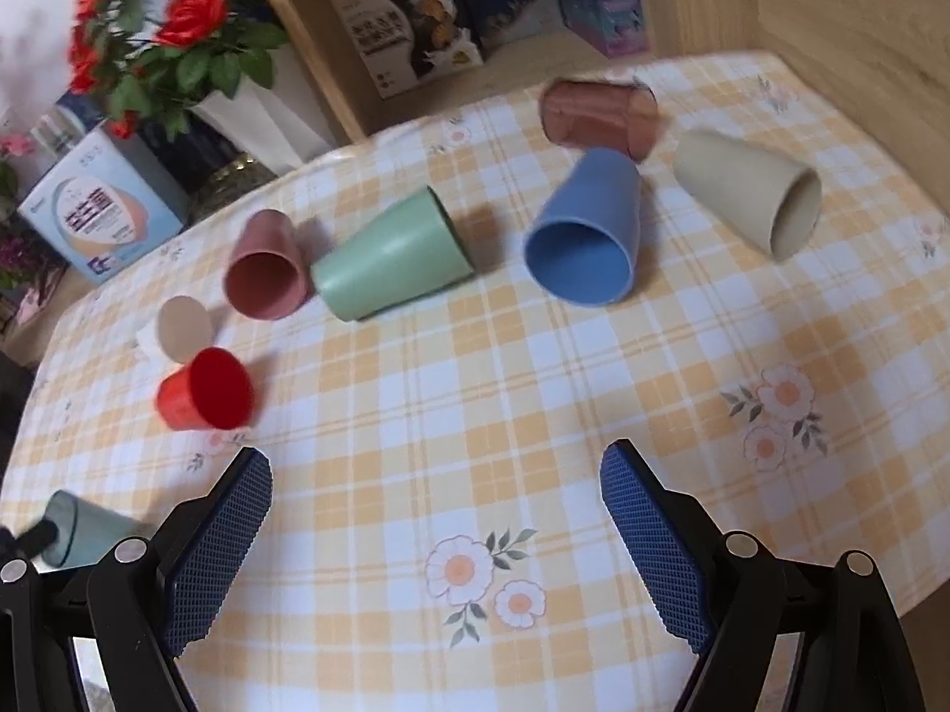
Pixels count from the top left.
The breadth of the light green cup at <407, 255> is about 0.06 metres.
